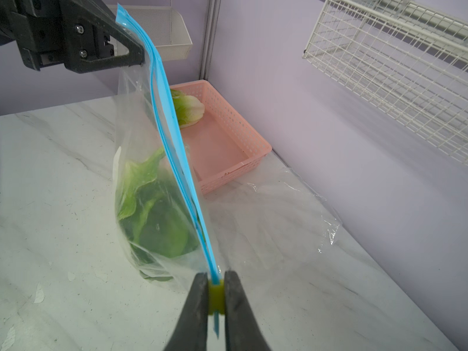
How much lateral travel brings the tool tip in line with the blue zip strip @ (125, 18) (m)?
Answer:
left: 0.095 metres
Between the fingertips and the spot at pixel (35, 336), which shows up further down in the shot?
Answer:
the spot at pixel (35, 336)
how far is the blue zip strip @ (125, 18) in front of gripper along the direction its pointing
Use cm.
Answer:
around 18.6 centimetres
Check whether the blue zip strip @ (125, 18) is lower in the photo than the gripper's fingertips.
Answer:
no
